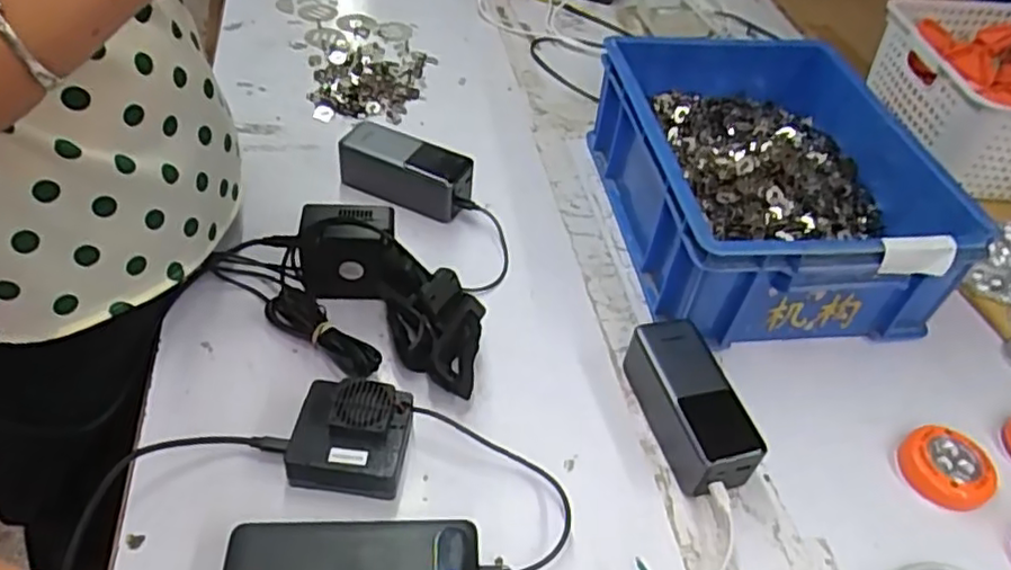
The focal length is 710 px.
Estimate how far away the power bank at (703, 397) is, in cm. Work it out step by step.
Opposite edges: (650, 323), (733, 488)
Physical span ≈ 14.3 cm
Span in the image = √((733 − 650)² + (488 − 323)²) = 185 px
Depth = focal length × physical span / span in the image = 710 × 14.3 / 185 = 54.9 cm
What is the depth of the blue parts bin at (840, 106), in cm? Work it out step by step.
Opposite edges: (618, 224), (995, 224)
Physical span ≈ 38.2 cm
Span in the image = 995 − 618 = 377 px
Depth = focal length × physical span / span in the image = 710 × 38.2 / 377 = 71.9 cm
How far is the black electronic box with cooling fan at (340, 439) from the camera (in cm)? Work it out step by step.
Opposite edges: (287, 441), (409, 441)
Physical span ≈ 8.7 cm
Span in the image = 409 − 287 = 122 px
Depth = focal length × physical span / span in the image = 710 × 8.7 / 122 = 50.6 cm
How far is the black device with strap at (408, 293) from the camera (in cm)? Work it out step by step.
Opposite edges: (301, 212), (478, 350)
Physical span ≈ 18.3 cm
Span in the image = √((478 − 301)² + (350 − 212)²) = 224 px
Depth = focal length × physical span / span in the image = 710 × 18.3 / 224 = 58.0 cm
